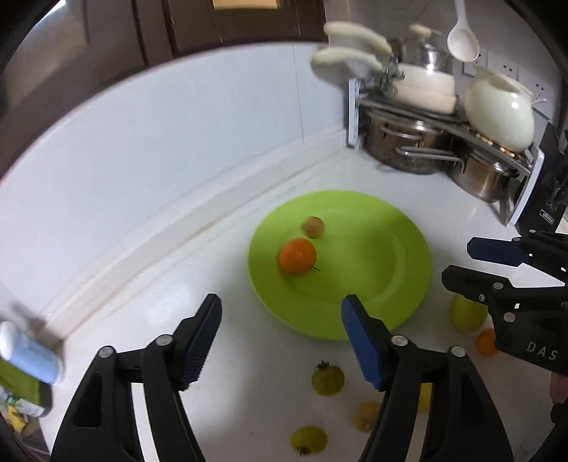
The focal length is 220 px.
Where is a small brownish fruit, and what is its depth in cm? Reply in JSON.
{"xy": [313, 226], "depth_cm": 27.0}
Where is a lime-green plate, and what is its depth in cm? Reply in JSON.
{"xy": [372, 285], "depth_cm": 22.0}
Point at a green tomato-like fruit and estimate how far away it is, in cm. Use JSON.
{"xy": [328, 380], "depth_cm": 14.6}
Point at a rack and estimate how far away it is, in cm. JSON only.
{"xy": [443, 120], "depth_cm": 25.5}
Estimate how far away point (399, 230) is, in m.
0.25
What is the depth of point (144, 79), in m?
0.16
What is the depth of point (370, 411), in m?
0.12
